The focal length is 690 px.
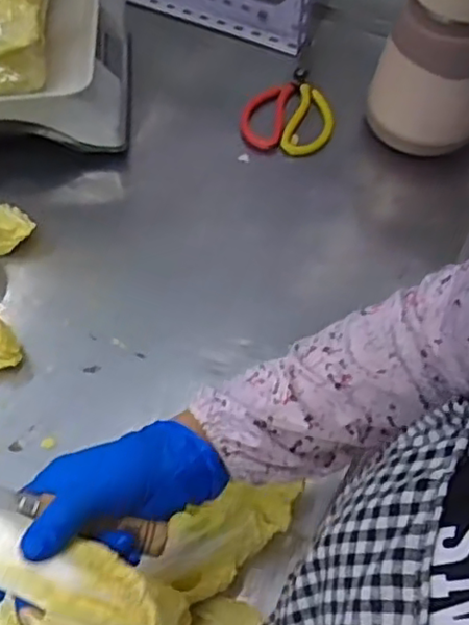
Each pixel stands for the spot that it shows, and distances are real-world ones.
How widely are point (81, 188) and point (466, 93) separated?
0.41 m

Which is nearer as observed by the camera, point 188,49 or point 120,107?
point 120,107

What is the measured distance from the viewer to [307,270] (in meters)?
0.72

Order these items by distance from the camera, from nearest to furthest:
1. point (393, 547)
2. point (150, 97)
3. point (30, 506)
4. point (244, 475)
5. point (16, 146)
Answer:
point (393, 547) → point (30, 506) → point (244, 475) → point (16, 146) → point (150, 97)

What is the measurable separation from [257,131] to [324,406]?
47.9cm

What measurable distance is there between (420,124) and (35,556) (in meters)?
0.57

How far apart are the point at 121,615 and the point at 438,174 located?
0.57 m

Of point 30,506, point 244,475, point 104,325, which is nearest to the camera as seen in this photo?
point 30,506

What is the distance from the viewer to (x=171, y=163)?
792 millimetres

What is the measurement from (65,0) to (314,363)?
0.48 meters

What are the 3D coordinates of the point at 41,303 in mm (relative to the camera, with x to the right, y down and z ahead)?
(-197, -9, 692)

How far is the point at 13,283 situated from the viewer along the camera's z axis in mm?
703

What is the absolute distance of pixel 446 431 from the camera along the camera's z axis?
298 mm

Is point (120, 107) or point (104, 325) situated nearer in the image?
point (104, 325)

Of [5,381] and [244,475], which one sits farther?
[5,381]

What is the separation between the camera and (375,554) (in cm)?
28.2

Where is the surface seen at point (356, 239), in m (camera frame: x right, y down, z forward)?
(0.126, -0.076, 0.740)

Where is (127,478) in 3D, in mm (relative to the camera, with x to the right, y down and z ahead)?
(-67, 104, 425)

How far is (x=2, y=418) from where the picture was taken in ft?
2.03

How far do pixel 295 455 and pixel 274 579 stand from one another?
0.528 feet

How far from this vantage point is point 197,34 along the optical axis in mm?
908

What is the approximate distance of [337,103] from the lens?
0.82 meters

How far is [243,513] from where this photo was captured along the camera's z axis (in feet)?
1.81
